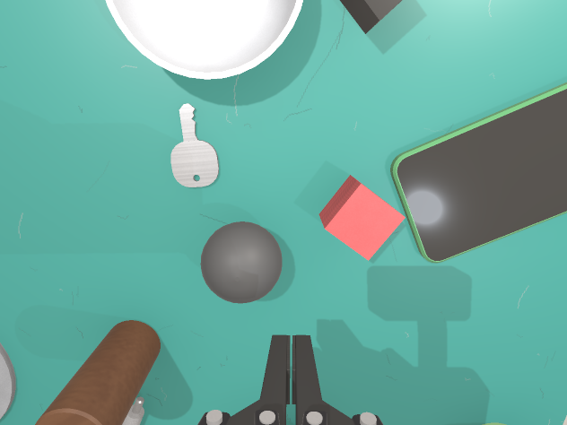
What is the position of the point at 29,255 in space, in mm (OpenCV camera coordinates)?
(-159, 27, 227)

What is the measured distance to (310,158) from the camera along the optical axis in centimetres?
21.3

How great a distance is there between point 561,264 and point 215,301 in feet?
0.728

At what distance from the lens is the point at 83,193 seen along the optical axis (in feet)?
0.713

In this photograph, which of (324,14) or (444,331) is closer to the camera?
(324,14)

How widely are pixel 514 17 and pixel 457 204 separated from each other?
0.104 m

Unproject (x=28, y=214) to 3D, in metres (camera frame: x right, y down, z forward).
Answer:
(-0.155, 0.001, 0.220)

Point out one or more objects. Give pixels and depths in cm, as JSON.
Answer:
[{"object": "phone", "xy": [488, 177], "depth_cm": 20.8}, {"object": "cylinder", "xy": [106, 380], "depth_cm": 18.6}, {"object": "key", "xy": [193, 154], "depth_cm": 20.9}, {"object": "cube", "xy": [360, 218], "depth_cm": 19.1}, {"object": "ball", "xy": [241, 262], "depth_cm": 18.2}, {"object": "plug", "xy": [135, 414], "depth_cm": 24.7}]

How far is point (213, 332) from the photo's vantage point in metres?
0.241

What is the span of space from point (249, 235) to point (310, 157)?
60mm

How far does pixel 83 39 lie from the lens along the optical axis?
0.196m

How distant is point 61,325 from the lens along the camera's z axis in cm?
23.9

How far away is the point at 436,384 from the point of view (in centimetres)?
25.3

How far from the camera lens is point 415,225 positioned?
0.215 meters

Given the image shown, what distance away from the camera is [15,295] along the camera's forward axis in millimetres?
234

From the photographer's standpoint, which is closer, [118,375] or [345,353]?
[118,375]

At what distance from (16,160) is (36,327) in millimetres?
110
